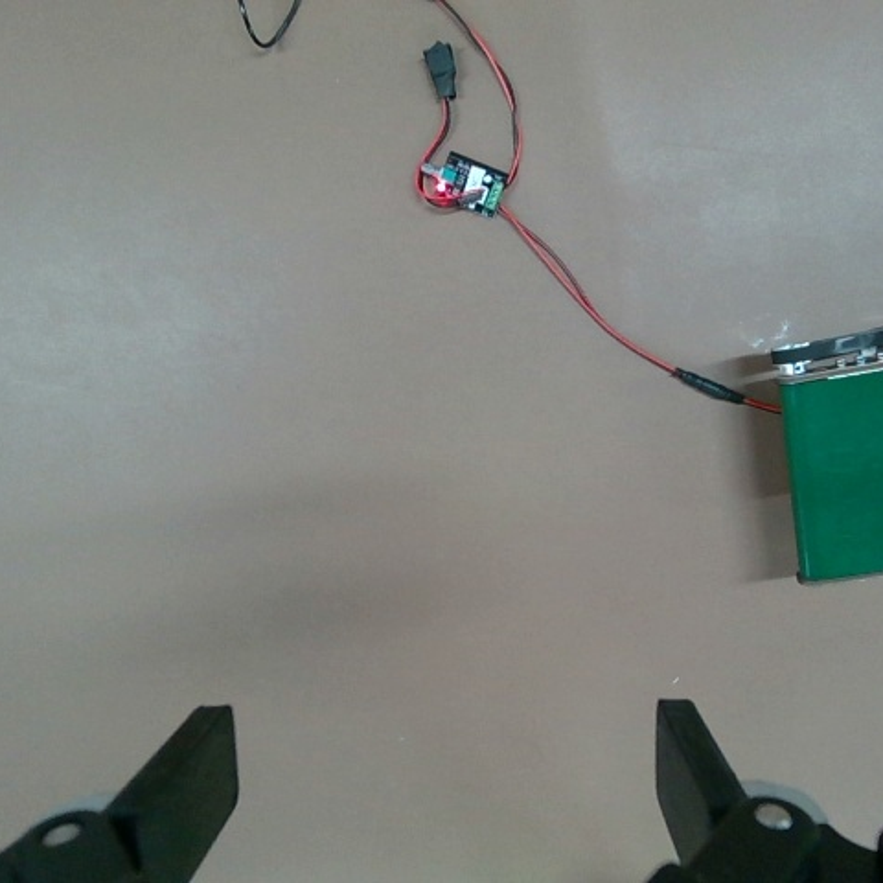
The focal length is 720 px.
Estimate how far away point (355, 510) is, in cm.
60.4
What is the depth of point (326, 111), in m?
0.548
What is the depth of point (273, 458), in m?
0.599
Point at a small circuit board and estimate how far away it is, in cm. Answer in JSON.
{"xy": [462, 173], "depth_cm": 54.3}
